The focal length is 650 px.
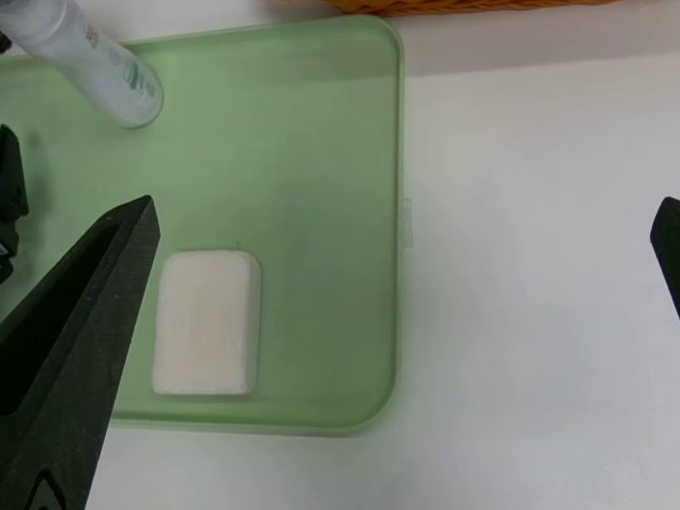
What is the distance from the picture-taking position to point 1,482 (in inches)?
2.56

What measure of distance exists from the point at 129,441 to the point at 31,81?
290mm

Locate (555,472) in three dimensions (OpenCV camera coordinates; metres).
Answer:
(0.113, 0.114, 0.340)

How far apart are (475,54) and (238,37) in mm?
167

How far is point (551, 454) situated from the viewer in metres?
0.343

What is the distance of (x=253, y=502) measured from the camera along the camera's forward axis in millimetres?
376

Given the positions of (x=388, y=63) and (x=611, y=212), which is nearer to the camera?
(x=611, y=212)

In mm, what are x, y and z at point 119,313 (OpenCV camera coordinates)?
(-34, 9, 100)

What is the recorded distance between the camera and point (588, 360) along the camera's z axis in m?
0.350

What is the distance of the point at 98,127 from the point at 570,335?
355mm

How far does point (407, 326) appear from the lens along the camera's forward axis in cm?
38.0

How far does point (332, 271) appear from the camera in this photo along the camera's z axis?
1.312ft

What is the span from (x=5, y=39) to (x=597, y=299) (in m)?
0.477

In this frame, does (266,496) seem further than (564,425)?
Yes

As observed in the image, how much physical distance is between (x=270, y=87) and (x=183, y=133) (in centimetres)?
6.9

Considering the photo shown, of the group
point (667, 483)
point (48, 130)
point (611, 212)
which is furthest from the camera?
point (48, 130)

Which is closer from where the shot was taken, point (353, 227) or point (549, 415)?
point (549, 415)

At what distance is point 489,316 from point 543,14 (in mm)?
199

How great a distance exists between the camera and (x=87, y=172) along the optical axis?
18.35 inches

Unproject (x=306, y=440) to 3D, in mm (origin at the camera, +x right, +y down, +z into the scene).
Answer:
(-20, 108, 377)

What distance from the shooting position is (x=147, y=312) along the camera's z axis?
0.426m

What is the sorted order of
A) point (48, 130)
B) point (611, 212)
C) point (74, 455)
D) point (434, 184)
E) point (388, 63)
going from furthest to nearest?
point (48, 130) > point (388, 63) > point (434, 184) > point (611, 212) > point (74, 455)

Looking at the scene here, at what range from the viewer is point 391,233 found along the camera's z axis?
396 millimetres
